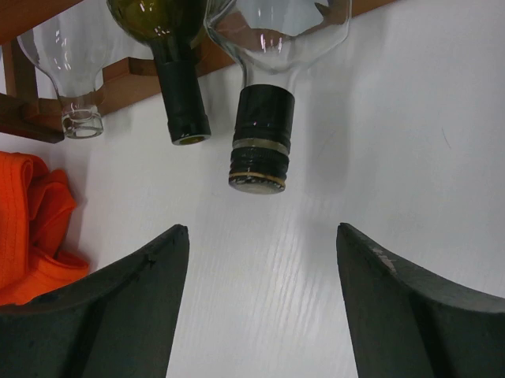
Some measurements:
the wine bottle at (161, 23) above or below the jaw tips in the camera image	above
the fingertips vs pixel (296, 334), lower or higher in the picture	higher
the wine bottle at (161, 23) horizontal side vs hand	left
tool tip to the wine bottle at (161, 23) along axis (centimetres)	16.1
